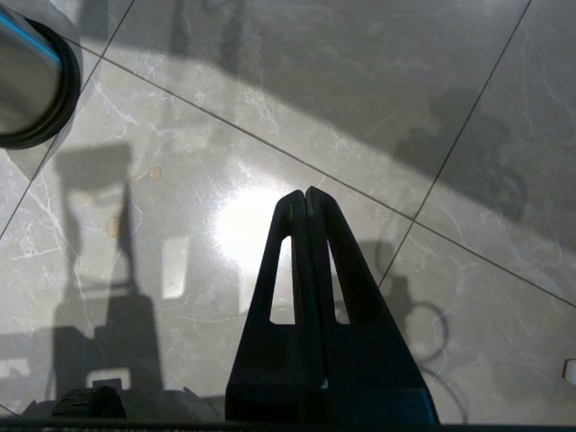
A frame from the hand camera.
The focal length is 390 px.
depth from camera for the surface at <188, 305>
[A] 1318 millimetres
[B] 621 millimetres
[B] 621 millimetres
Quick one: depth of the surface at <294, 173>?
[A] 948 millimetres
[B] 628 millimetres
[B] 628 millimetres
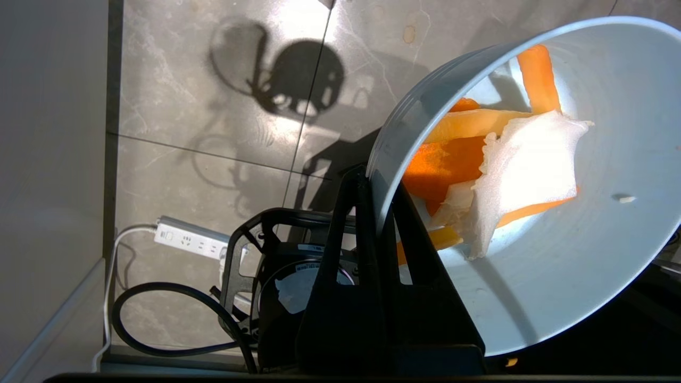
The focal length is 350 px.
depth from camera for the surface at <162, 341>
[A] 531 millimetres
[B] 984 millimetres
[B] 984 millimetres
Quick one: depth of the surface at <134, 168>?
[A] 1352 millimetres
[B] 243 millimetres
[C] 764 millimetres
[D] 431 millimetres
[C] 764 millimetres
